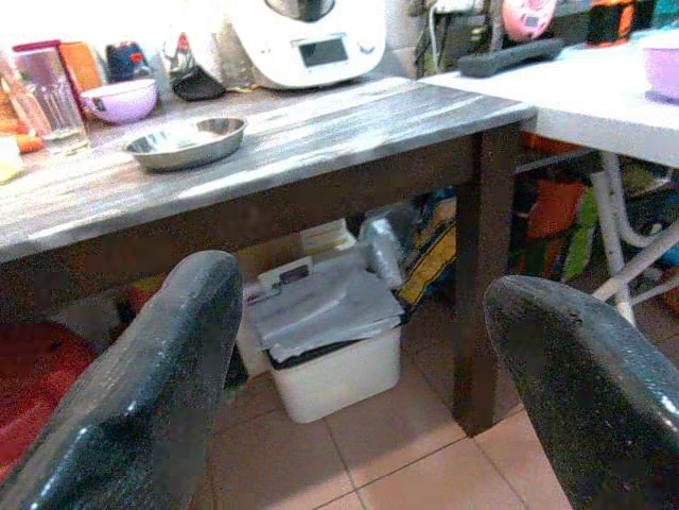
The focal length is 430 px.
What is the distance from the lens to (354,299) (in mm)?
1021

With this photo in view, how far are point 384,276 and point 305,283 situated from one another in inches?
8.24

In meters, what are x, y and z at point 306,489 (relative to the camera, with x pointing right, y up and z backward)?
(-0.079, -0.502, -0.916)

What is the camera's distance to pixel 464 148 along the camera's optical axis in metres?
0.60

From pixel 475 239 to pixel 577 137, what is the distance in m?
0.21

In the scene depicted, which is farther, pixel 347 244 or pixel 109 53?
pixel 347 244

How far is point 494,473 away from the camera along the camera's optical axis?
0.90 metres

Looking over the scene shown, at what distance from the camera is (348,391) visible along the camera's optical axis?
3.480 feet

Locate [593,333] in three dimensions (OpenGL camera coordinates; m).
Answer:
(0.042, -0.013, -0.072)

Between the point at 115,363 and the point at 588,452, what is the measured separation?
0.07 meters

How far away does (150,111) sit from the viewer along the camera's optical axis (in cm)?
87.7

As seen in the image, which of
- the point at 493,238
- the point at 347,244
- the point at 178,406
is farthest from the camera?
the point at 347,244

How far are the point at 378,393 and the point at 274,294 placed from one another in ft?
1.21

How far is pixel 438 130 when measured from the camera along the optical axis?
0.53 m

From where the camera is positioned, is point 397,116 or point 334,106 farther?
point 334,106

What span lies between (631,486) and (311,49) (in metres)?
0.90

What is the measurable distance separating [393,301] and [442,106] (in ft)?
1.65

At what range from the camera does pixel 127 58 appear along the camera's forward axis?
0.91m

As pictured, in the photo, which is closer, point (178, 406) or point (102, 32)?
point (178, 406)

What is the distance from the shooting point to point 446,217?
0.99m

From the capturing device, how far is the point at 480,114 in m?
0.56

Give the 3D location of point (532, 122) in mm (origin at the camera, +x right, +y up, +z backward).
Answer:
(262, 182, -593)

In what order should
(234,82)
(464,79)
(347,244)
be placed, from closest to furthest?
(464,79) < (234,82) < (347,244)
